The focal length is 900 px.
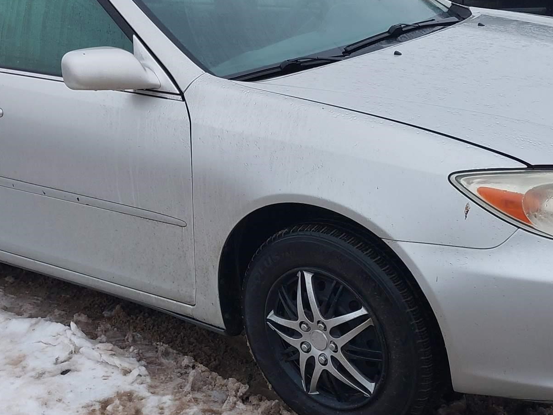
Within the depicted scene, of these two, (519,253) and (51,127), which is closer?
(519,253)

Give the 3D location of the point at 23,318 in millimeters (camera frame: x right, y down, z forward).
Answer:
(-1133, 494, 3995)

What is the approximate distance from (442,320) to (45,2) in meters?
2.04

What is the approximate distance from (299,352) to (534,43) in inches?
59.0

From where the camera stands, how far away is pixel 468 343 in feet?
8.36

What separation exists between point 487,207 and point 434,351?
483 mm

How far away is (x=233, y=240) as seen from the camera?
3.00 m

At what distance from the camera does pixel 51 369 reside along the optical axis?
11.5 feet

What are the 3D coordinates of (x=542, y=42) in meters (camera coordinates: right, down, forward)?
(1.01, -0.63, 3.45)

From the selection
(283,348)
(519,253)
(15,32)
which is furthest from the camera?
(15,32)

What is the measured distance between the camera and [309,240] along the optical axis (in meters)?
2.75

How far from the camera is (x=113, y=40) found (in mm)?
3268

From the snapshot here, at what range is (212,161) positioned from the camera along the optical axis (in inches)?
116

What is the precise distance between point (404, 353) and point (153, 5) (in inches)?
61.6

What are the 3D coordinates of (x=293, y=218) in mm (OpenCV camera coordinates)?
(55, 34, 2908)

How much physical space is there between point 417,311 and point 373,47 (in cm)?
115

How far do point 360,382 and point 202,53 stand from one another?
126 centimetres

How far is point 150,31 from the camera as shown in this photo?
10.5 ft

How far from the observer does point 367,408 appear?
2822 mm

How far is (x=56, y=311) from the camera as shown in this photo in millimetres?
4120

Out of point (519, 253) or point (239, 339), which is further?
point (239, 339)

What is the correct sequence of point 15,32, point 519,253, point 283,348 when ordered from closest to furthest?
1. point 519,253
2. point 283,348
3. point 15,32

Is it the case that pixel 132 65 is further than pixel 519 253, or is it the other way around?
pixel 132 65
